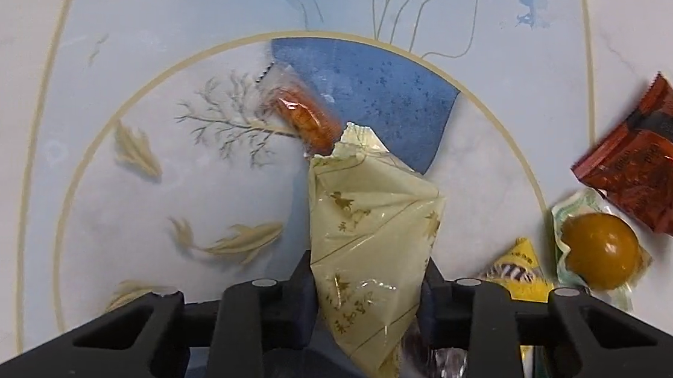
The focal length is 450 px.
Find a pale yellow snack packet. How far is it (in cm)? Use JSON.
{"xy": [375, 213], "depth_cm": 14.0}
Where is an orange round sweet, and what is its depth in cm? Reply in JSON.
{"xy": [606, 254], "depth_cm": 19.4}
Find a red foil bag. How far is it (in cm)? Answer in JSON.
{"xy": [657, 167], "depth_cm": 20.0}
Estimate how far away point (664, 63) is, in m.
0.253
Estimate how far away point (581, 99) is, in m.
0.234
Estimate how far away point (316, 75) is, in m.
0.208
